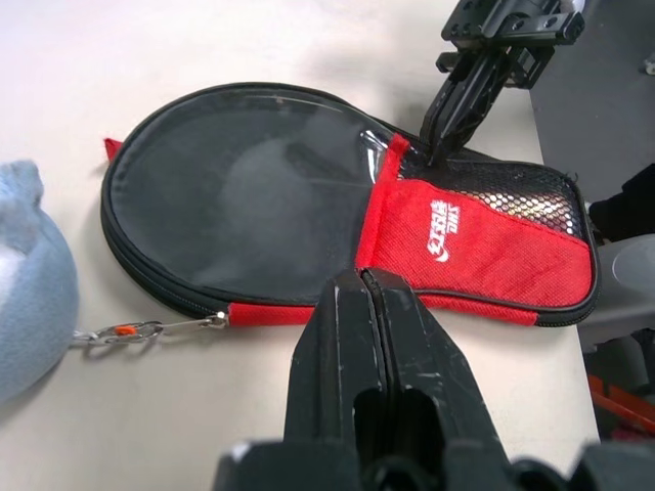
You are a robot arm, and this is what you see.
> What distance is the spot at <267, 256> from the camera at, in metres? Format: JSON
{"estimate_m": 0.206}
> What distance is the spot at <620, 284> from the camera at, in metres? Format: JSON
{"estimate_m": 0.385}
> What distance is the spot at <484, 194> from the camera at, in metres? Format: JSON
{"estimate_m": 0.240}
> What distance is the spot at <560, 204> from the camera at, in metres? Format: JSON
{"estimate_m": 0.239}
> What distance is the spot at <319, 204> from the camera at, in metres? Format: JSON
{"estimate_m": 0.230}
